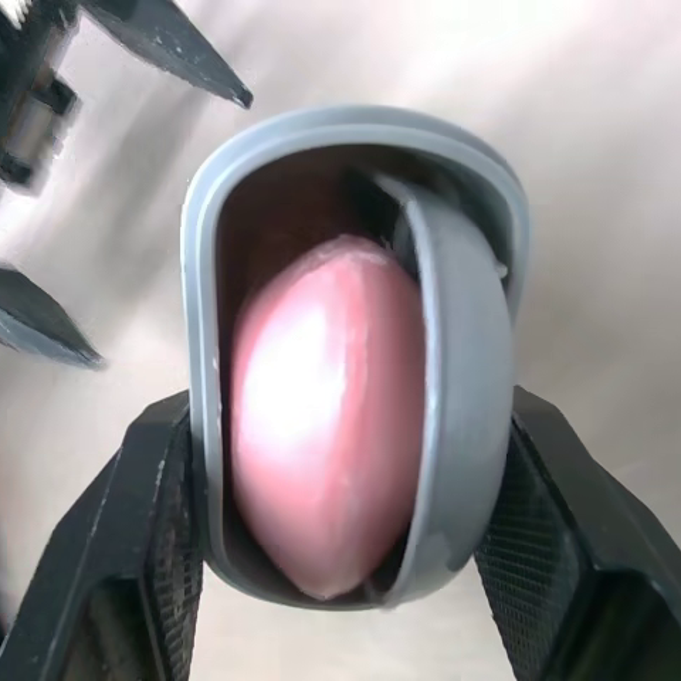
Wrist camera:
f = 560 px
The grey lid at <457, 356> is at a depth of two inches.
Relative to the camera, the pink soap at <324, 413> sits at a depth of two inches.
